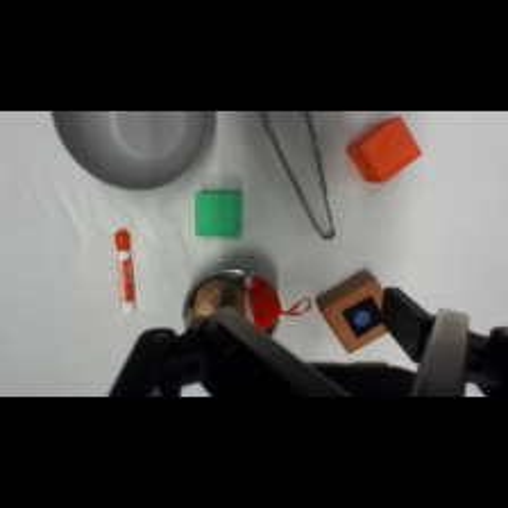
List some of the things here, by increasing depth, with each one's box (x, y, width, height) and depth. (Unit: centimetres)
1. orange block: [347, 118, 75, 66], 32.8 cm
2. green block: [195, 193, 48, 45], 34.7 cm
3. gray bowl: [52, 111, 161, 79], 37.1 cm
4. gray bowl: [181, 270, 98, 66], 37.5 cm
5. brown wooden block: [315, 272, 73, 82], 39.6 cm
6. red marker: [116, 231, 20, 82], 41.4 cm

